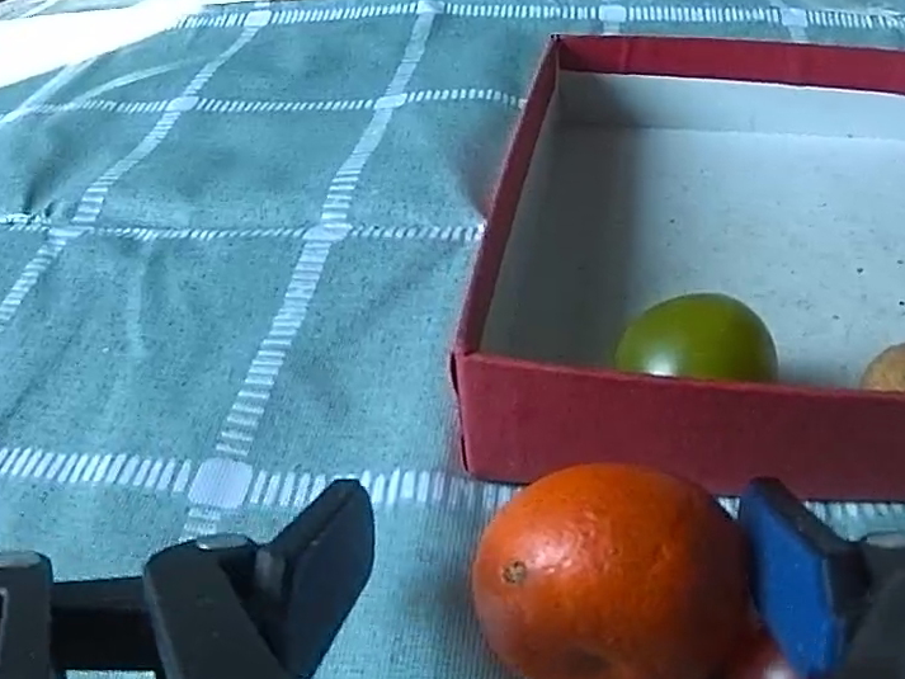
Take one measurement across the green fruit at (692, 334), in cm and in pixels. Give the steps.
True size ≈ 3.1 cm
Endpoints: (625, 331), (772, 339)
Apparent size = √((772 − 625)² + (339 − 331)²) = 147 px
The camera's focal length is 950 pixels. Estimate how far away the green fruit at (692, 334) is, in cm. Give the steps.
Depth = focal length × true size / apparent size = 950 × 3.1 / 147 = 20.0 cm
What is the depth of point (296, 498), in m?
0.193
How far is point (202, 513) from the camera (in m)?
0.188
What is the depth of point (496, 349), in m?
0.216
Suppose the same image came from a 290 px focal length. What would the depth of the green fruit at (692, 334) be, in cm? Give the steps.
Depth = focal length × true size / apparent size = 290 × 3.1 / 147 = 6.1 cm
